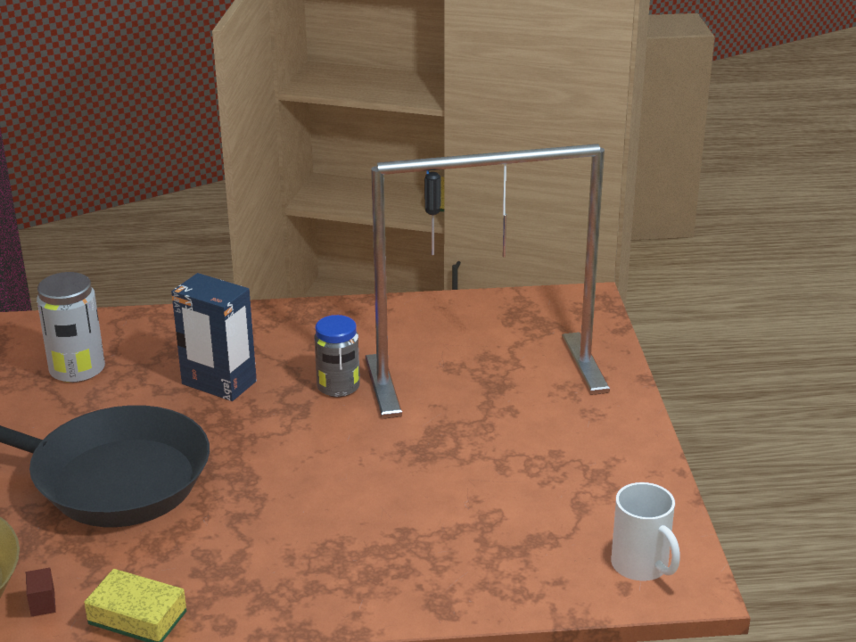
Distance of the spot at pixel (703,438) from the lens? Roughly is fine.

3.4 m

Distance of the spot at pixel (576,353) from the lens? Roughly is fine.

2.2 m

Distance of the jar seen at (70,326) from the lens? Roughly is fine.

2.1 m

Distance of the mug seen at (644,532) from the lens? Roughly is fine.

1.7 m

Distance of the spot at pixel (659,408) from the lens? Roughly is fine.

2.1 m

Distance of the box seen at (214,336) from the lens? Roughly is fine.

2.1 m

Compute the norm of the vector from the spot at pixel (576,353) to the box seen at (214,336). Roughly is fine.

0.6 m

